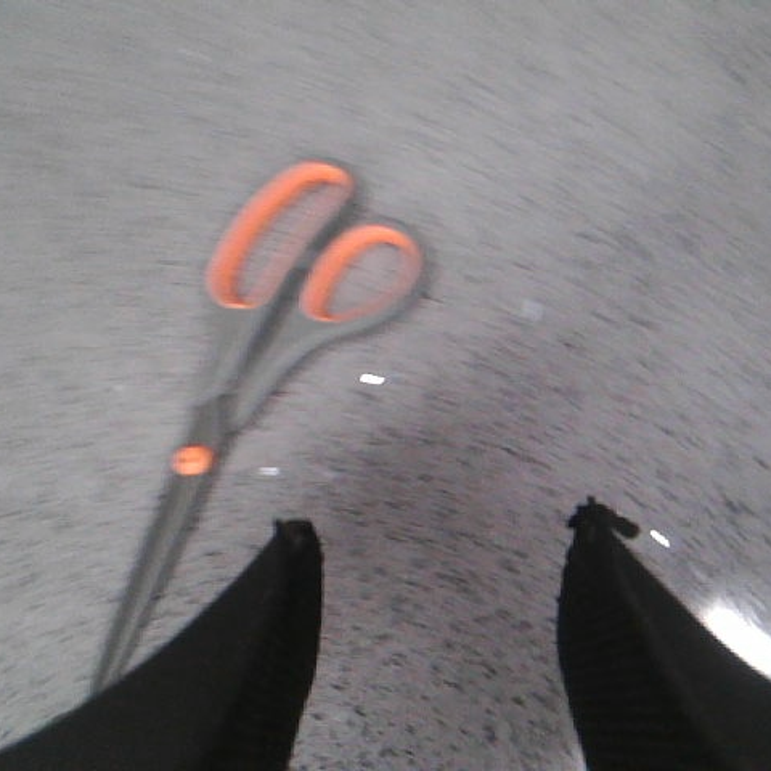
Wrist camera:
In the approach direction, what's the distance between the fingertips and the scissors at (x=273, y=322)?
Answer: About 0.182 m
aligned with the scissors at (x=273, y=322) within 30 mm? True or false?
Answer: False
